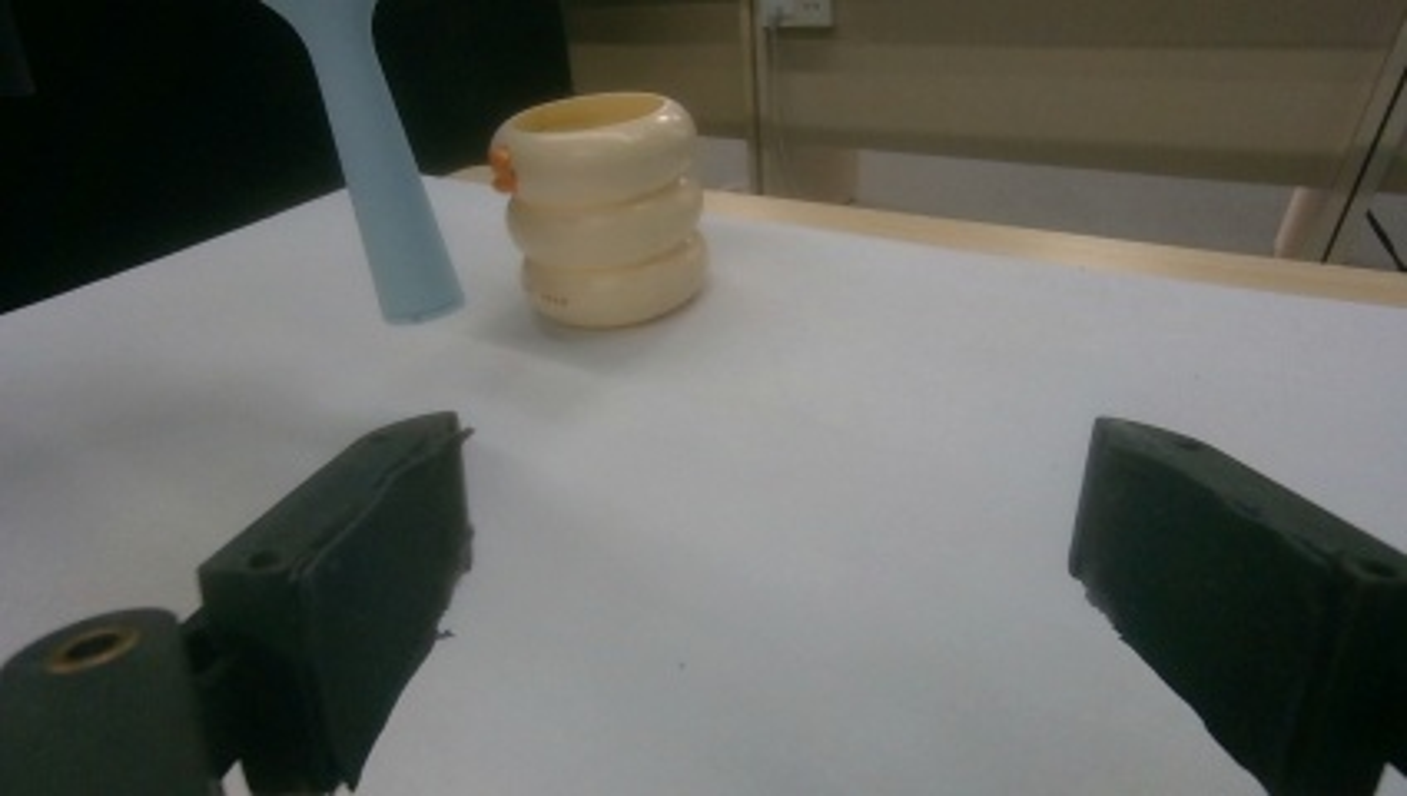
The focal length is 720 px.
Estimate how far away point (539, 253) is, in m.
0.360
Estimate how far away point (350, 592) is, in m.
0.066
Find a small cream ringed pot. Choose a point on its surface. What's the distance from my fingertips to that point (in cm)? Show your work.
Where the fingertips would meet: at (758, 453), depth ≈ 11.2 cm
Small cream ringed pot: at (602, 207), depth ≈ 33.9 cm
Ahead = object depth - fingertip depth = 33.9 - 11.2 = 22.7 cm
Right of the fingertips ≈ -5.5 cm
Down from the fingertips ≈ -9.9 cm
Distance = sqrt(ahead^2 + right^2 + down^2) = sqrt(22.7^2 + (-5.5)^2 + (-9.9)^2) = 25.4 cm
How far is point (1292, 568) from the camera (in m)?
0.065
